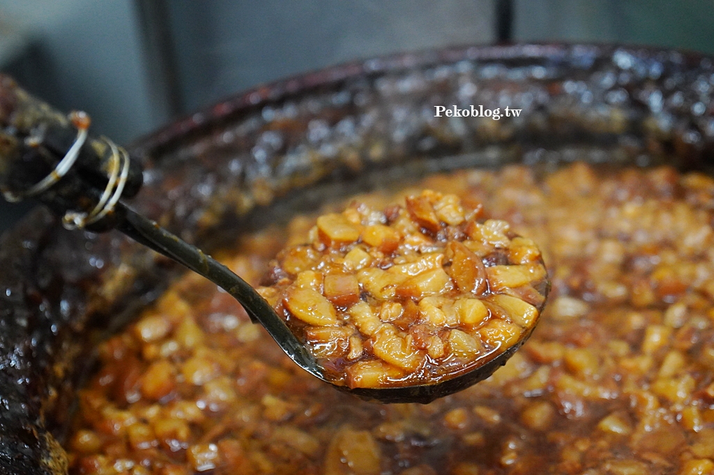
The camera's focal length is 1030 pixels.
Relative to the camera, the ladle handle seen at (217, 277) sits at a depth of 16 inches.
